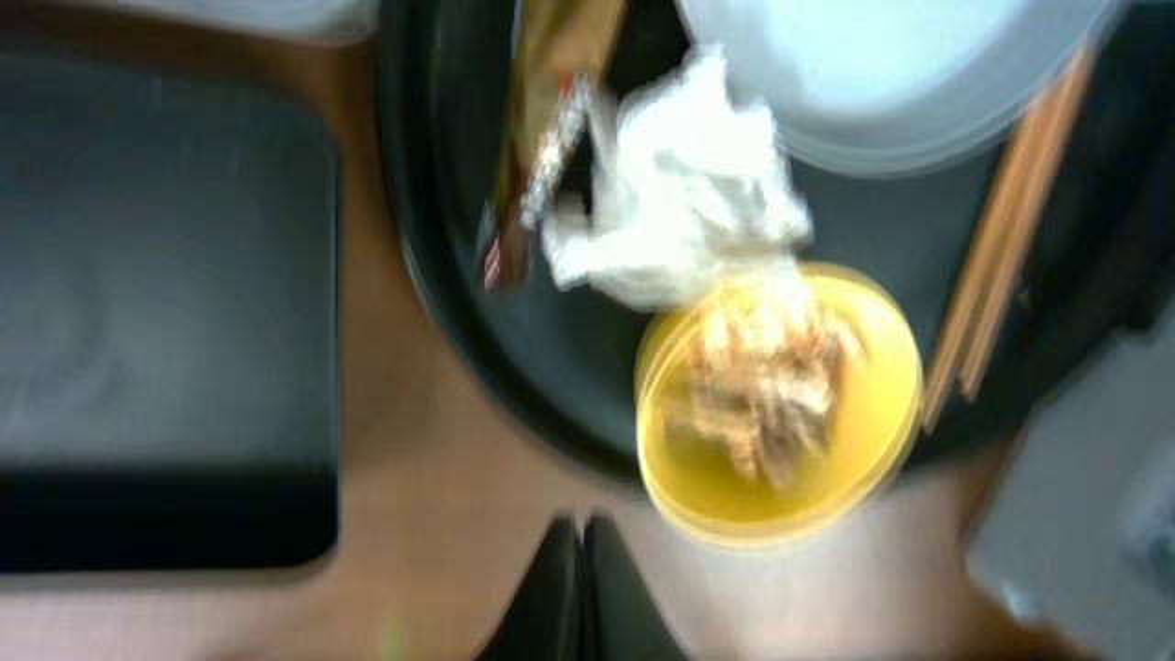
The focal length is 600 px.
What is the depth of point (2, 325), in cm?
21.8
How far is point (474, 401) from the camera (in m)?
0.266
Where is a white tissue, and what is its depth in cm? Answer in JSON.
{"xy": [700, 219], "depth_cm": 20.7}
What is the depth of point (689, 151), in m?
0.198
